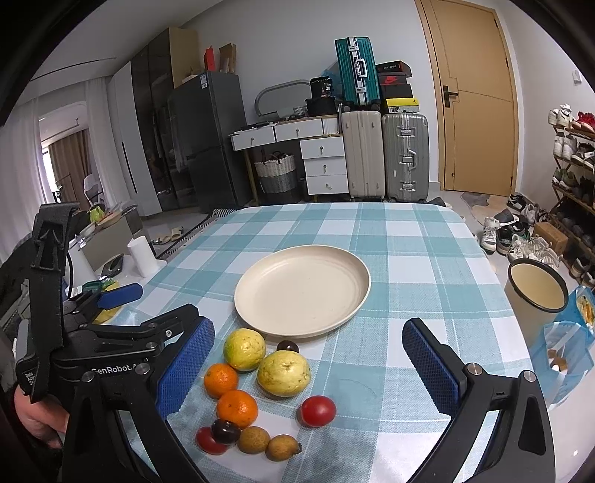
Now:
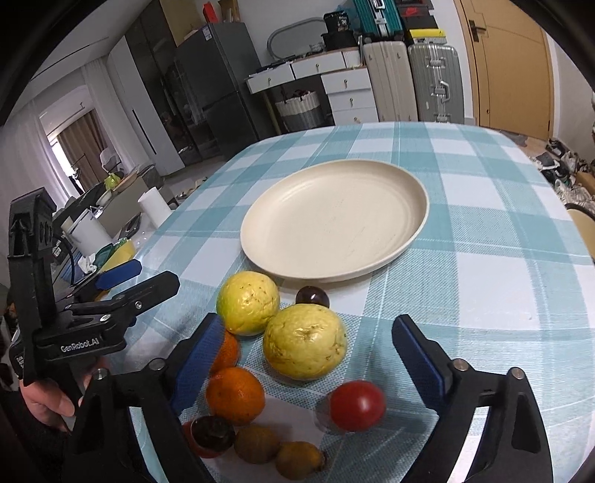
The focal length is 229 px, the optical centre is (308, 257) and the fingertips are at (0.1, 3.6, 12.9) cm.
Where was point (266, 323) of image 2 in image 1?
[258, 363]
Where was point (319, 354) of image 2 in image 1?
[295, 378]
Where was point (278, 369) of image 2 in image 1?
[268, 389]
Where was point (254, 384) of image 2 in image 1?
[251, 399]
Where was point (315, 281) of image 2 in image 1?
[289, 337]
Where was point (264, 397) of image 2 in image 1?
[257, 409]
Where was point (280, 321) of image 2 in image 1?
[270, 359]
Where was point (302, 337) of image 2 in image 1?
[284, 368]
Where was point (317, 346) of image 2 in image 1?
[293, 373]
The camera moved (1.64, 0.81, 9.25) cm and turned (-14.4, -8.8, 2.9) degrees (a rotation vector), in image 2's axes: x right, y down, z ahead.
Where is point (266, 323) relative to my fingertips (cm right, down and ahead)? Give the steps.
Same point in image 1: (258, 363)
Lens distortion: too large to triangulate
Estimated depth ≈ 15.2 cm
Right of the camera ≈ -2.9 cm
Down from the camera ≈ 4.6 cm
Offset = (right, down, depth) - fingertips = (-2.9, 4.6, 15.2) - (0.1, 3.6, 12.9) = (-3.0, 1.0, 2.3) cm
Between the fingers? no
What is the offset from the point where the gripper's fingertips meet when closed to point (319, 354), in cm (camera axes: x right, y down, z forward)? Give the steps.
Same point in image 1: (295, 378)
Lens distortion: too large to triangulate
Estimated depth ≈ 11.2 cm
Right of the camera ≈ 0.6 cm
Down from the camera ≈ 5.1 cm
Offset = (right, down, depth) - fingertips = (0.6, 5.1, 11.2) - (0.1, 3.6, 12.9) = (0.5, 1.5, -1.7) cm
Between the fingers? yes
